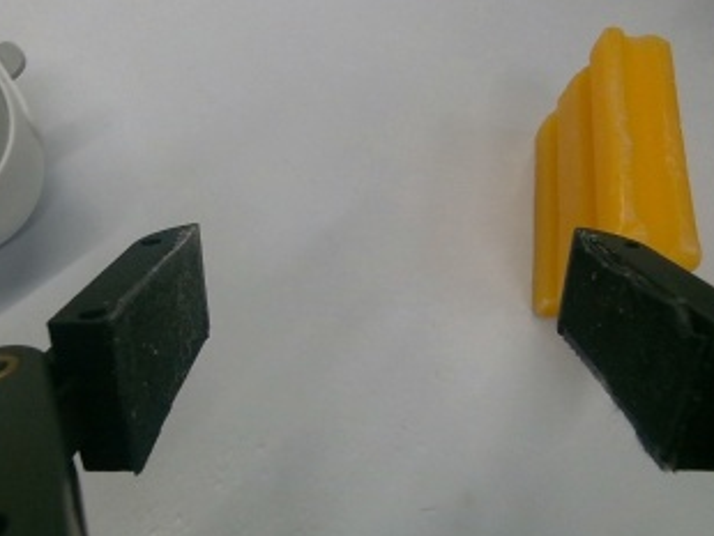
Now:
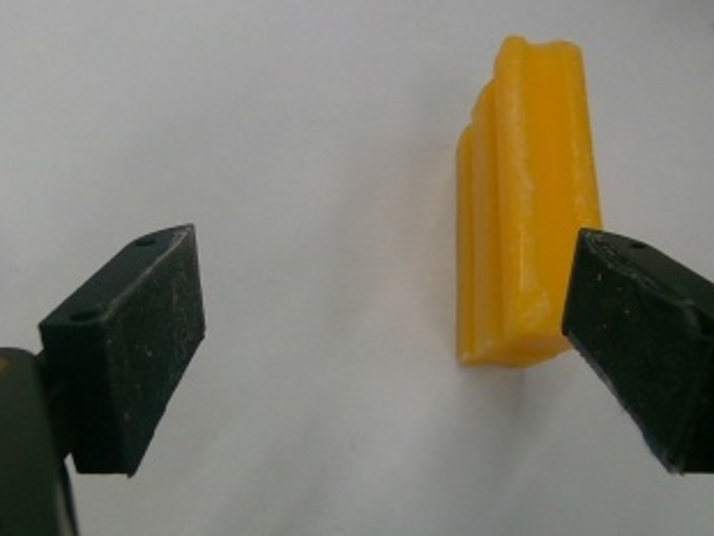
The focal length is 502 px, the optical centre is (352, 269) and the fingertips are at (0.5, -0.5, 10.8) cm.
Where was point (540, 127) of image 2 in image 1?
[635, 99]
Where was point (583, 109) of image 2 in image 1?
[672, 90]
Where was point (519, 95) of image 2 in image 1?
[618, 71]
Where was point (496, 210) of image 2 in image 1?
[590, 168]
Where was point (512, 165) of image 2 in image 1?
[612, 125]
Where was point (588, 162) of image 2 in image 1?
[677, 130]
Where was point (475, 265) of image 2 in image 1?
[561, 222]
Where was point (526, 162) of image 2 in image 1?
[624, 122]
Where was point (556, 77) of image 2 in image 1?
[648, 63]
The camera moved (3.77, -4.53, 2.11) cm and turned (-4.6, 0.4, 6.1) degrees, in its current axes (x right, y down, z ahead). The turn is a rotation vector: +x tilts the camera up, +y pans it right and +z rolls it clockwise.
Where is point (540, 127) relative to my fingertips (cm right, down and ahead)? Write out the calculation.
In image 1: (635, 99)
Lens distortion: small
Without the rotation = (635, 99) rotated by (4.6, -0.4, -6.1) degrees = (617, 23)
Shift in y = 23 - 127 = -104 px
Pixels from centre = 23 - 269 = -246 px
Depth = (focal length * move down - pixels from centre * move ahead) / shift = (502 * (-4.53) - (-246) * 2.11) / (-104) = (-2274.06 - (-519.06)) / (-104) = -1755 / (-104) = 16.9 cm
Right of the camera = (x - centre x) * depth / focal length = (540 - 352) * 16.9 / 502 = 6.3 cm
Down from the camera = (y - centre y) * depth / focal length = (127 - 269) * 16.9 / 502 = -4.8 cm
From the fingertips = (right, down, depth) - fingertips = (6.3, -4.8, 16.9) - (0.5, -0.5, 10.8) = (5.8, -4.3, 6.1) cm
If I closed now, would that point be between the fingertips? no
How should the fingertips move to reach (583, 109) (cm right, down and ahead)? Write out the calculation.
In image 1: (672, 90)
Lens distortion: small
Without the rotation = (672, 90) rotated by (4.6, -0.4, -6.1) degrees = (655, 10)
Shift in y = 10 - 109 = -99 px
Pixels from centre = 10 - 269 = -259 px
Depth = (focal length * move down - pixels from centre * move ahead) / shift = (502 * (-4.53) - (-259) * 2.11) / (-99) = (-2274.06 - (-546.49)) / (-99) = -1727.57 / (-99) = 17.5 cm
Right of the camera = (x - centre x) * depth / focal length = (583 - 352) * 17.5 / 502 = 8.1 cm
Down from the camera = (y - centre y) * depth / focal length = (109 - 269) * 17.5 / 502 = -5.6 cm
From the fingertips = (right, down, depth) - fingertips = (8.1, -5.6, 17.5) - (0.5, -0.5, 10.8) = (7.6, -5.1, 6.7) cm
If I closed now, would that point be between the fingertips? no
